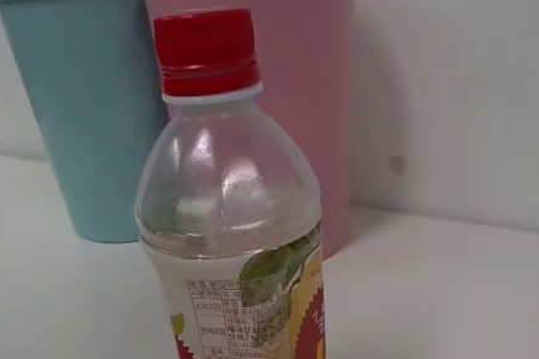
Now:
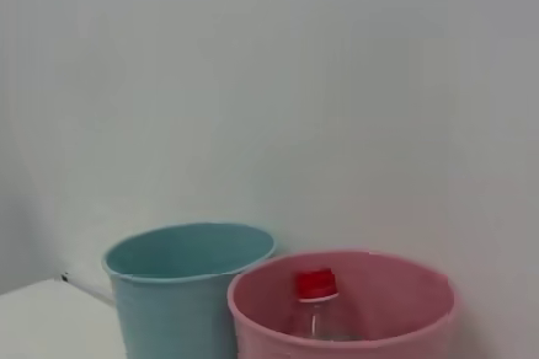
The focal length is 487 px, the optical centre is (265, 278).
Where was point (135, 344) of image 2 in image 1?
[44, 87]
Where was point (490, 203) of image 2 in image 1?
out of view
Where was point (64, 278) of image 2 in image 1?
out of view
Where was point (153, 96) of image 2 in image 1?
out of view
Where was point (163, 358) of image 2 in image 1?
[76, 93]
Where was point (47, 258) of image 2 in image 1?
out of view
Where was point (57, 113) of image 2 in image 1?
out of view
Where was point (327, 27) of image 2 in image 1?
out of view
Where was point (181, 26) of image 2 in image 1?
out of view
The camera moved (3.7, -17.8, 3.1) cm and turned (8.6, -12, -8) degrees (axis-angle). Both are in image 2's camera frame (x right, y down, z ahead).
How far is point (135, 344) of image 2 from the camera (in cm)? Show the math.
Match in image 1: (44, 87)
Lens distortion: small
Without the rotation = (44, 87) rotated by (-8.6, 12, 8) degrees = (185, 157)
Parallax in y = 157 - 344 = -187 px
Pixels from centre = 157 - 278 = -121 px
Depth = (focal length · move down - pixels from centre · move ahead) / parallax = (487 · (-17.8) - (-121) · 3.1) / (-187) = (-8668.6 - (-375.1)) / (-187) = -8293.5 / (-187) = 44.4 cm
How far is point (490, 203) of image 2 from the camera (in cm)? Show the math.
Match in image 1: out of view, so can't triangulate
Depth by eye ≈ 35.3 cm
